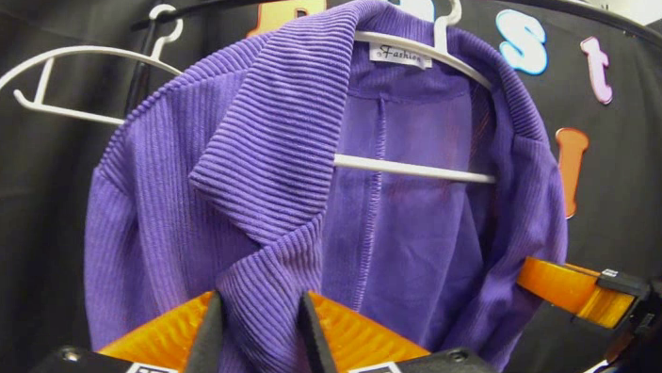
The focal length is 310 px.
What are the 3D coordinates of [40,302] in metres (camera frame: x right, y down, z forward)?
(-0.541, 0.300, 0.339)

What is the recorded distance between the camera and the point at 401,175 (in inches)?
8.24

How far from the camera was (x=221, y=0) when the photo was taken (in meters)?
0.241

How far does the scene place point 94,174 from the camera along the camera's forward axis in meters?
0.118

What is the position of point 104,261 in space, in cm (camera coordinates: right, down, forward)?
(-11.2, 4.9, 11.8)

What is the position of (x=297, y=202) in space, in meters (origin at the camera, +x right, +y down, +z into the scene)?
(-0.013, 0.007, 0.120)

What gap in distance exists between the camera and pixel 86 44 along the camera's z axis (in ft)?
1.327

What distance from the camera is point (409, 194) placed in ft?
0.711

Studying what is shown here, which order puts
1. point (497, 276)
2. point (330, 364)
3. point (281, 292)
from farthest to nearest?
point (497, 276) > point (281, 292) > point (330, 364)

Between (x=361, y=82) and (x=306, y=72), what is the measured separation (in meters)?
0.072

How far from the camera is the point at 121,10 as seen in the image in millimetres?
485

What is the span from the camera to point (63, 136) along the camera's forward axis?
40.4 centimetres

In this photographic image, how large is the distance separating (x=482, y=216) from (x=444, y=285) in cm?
7.0

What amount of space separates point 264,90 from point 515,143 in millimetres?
178

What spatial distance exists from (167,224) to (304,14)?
0.745m

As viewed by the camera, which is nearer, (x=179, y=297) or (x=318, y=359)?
(x=318, y=359)

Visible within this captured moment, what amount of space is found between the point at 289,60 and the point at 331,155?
0.052 m

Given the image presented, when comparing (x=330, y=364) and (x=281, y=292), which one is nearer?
(x=330, y=364)

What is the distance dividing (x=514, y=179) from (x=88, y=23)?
771 millimetres

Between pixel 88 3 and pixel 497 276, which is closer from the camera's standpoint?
pixel 497 276

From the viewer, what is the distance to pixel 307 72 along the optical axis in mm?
120

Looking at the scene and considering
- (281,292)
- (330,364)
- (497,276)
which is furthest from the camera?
(497,276)

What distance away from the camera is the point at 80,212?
477mm
